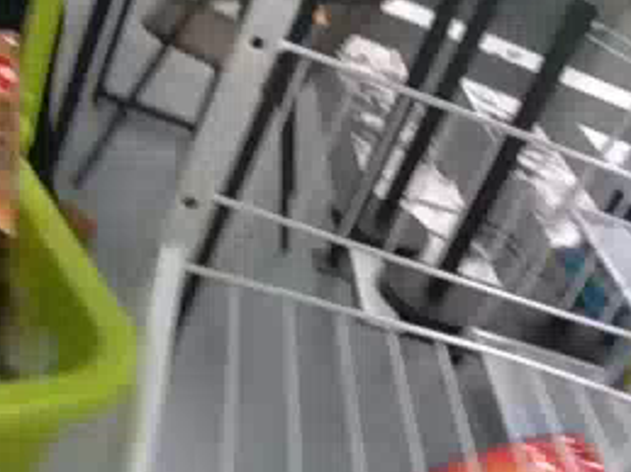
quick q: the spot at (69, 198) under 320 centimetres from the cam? yes
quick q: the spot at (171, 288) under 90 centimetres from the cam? yes
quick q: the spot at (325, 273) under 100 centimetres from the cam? no
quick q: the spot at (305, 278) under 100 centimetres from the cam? no
